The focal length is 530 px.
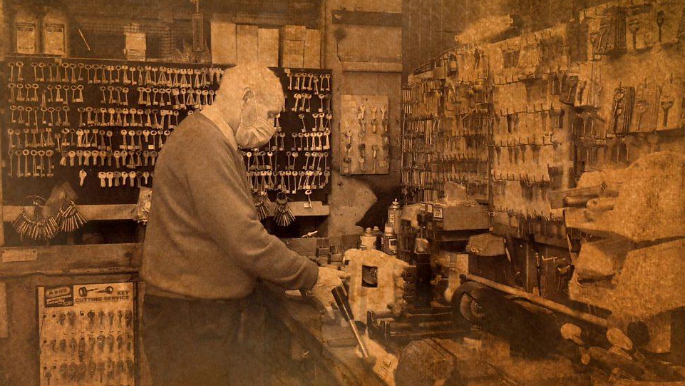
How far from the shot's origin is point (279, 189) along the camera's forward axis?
2.88 meters

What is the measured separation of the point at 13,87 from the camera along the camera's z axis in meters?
2.56

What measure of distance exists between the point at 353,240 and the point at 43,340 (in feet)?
5.40

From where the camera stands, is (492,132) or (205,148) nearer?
(205,148)

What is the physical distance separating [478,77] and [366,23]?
2.25ft

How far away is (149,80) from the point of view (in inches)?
107

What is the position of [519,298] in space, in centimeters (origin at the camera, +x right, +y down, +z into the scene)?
(89, 53, 268)

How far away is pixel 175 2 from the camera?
8.61 ft

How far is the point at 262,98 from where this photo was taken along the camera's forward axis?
2371mm

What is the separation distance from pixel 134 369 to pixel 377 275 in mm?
1366

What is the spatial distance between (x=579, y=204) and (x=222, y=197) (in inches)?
61.7

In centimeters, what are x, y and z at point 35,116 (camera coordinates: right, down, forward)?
(-150, -37, 261)

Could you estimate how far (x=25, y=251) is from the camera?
2.64 metres

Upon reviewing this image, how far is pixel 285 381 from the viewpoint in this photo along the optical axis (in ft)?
7.98

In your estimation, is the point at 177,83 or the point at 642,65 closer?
the point at 642,65

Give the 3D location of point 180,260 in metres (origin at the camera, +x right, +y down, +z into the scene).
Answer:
(-0.65, 0.27, 2.16)

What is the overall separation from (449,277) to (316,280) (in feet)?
3.36

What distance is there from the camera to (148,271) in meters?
2.19

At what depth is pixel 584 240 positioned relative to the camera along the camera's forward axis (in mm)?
2420

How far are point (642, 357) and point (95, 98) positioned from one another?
2.80 meters

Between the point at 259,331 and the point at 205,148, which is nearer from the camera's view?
the point at 205,148

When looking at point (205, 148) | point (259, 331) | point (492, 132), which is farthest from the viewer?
point (492, 132)

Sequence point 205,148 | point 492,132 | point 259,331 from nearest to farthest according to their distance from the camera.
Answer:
point 205,148
point 259,331
point 492,132
